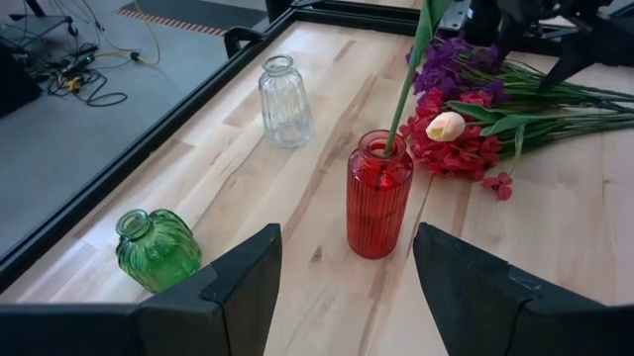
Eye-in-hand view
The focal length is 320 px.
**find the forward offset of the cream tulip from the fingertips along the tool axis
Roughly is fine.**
0.24 m

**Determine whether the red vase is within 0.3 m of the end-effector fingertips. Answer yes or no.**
yes

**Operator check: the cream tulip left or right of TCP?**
right

